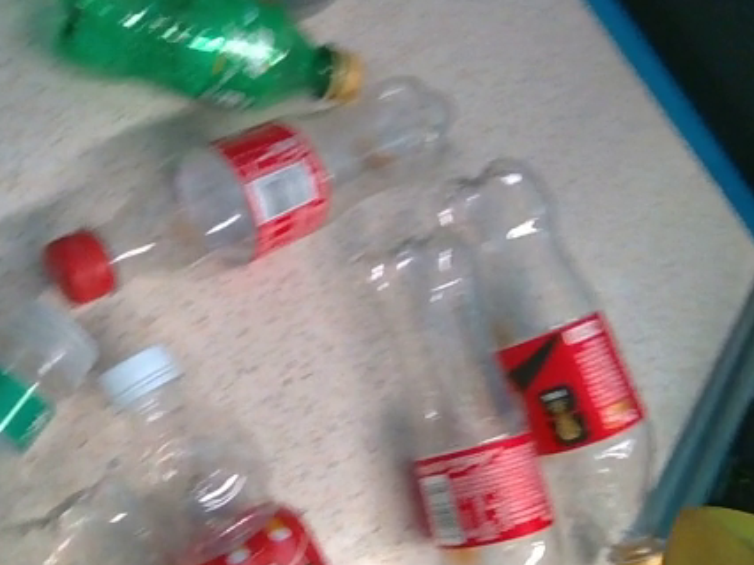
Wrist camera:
Question: When laying out callouts, which side of the green bottle at (186, 29), left or right, is nearer the gripper?
Answer: Right

Question: Measured horizontally, which is nearer the right border of the photo: the red-labelled bottles at (478, 486) or the green bottle at (186, 29)?
Answer: The red-labelled bottles

